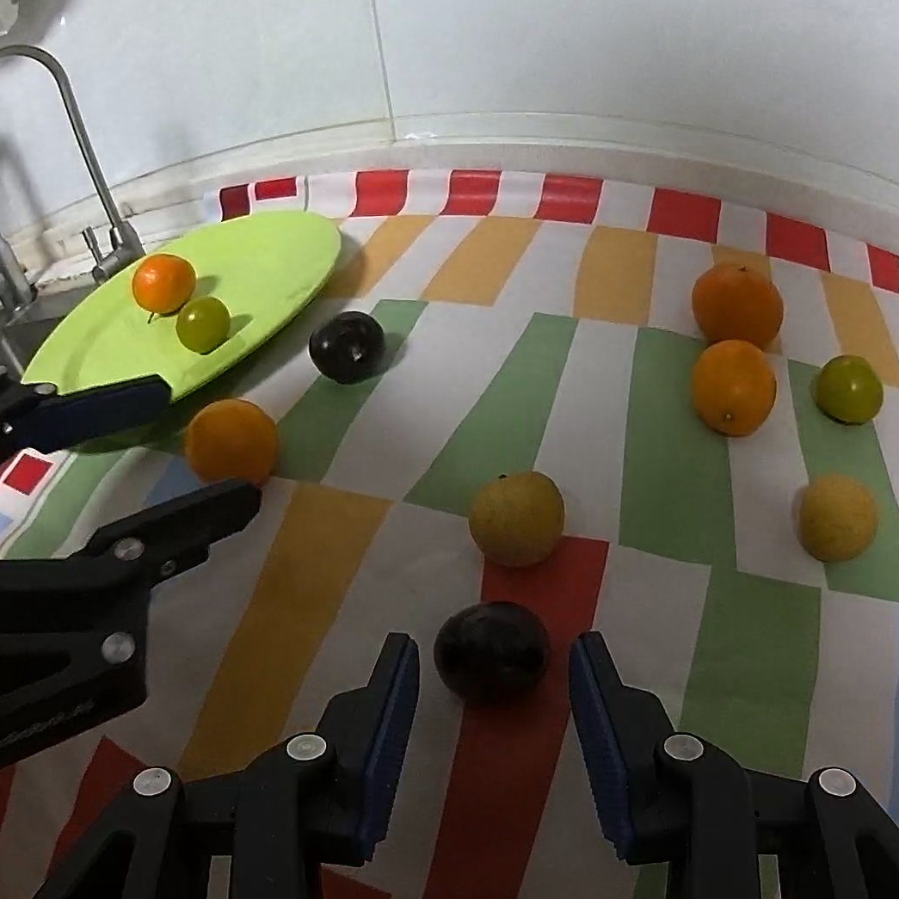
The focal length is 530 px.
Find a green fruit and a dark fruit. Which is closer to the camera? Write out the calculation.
Green fruit: pixel (846, 384), depth ~ 17.0 cm
Dark fruit: pixel (492, 649), depth ~ 12.0 cm
Depths: 12.0 < 17.0
Closer: dark fruit
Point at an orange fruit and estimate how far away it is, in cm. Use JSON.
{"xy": [731, 380], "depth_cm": 16.5}
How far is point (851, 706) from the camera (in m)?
0.118
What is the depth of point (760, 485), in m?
0.166
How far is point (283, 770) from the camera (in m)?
0.069
